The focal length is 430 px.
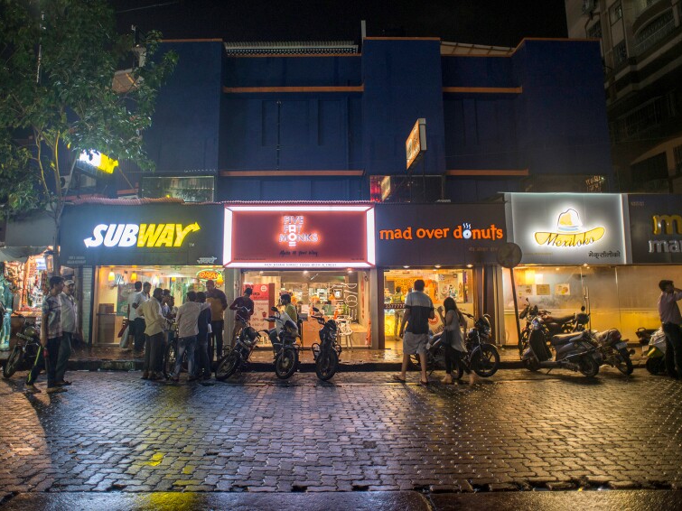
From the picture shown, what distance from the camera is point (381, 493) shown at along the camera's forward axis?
3.95 metres

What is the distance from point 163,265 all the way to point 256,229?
348cm

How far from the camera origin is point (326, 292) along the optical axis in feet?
50.8

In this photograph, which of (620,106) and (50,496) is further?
(620,106)

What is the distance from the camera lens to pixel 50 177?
18264 mm

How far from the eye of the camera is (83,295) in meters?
15.2

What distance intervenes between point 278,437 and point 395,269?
10.2m

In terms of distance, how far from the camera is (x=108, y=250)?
49.2 feet

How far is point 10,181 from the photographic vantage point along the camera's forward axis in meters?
14.0

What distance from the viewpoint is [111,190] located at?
61.9 ft

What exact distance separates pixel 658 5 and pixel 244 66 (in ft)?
72.9

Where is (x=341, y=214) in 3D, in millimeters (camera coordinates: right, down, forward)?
(39, -1438, 14995)

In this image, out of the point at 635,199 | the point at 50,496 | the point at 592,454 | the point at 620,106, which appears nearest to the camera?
the point at 50,496

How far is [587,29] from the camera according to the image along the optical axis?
2986 cm

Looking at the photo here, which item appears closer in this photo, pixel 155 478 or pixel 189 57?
pixel 155 478

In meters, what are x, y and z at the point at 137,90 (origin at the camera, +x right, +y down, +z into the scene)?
(-6.74, -5.47, 14.39)

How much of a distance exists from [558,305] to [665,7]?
62.3ft

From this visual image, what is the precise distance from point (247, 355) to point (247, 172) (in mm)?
9796

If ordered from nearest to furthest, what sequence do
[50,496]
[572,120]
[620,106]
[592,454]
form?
[50,496] < [592,454] < [572,120] < [620,106]

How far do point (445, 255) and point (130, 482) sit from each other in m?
12.1

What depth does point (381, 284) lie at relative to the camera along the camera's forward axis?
14745 mm

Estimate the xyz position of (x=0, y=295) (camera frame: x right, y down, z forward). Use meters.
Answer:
(-12.26, 1.45, 15.74)
